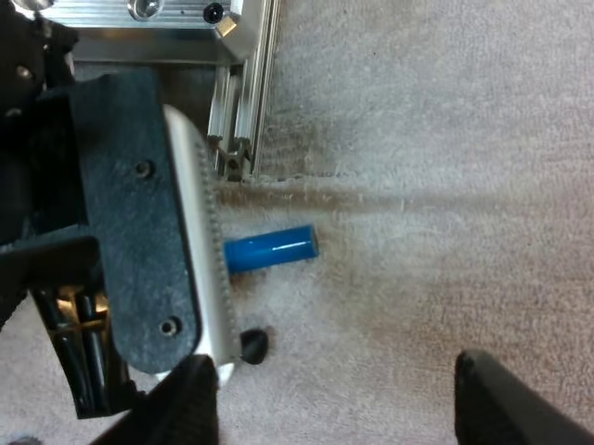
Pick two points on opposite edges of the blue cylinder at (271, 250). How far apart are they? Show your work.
Physical span ≈ 1.7 cm
Opposite edges: (268, 234), (274, 265)
Span in the image = √((274 - 268)² + (265 - 234)²) = 32 px
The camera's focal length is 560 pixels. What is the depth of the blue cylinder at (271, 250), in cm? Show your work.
Distance = focal length · physical span / span in the image = 560 · 1.7 / 32 = 29.8 cm
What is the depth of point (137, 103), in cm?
16.0
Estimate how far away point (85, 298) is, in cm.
21.8
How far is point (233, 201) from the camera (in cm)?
32.5
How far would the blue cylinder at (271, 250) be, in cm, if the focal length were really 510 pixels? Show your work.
Distance = focal length · physical span / span in the image = 510 · 1.7 / 32 = 27.1 cm
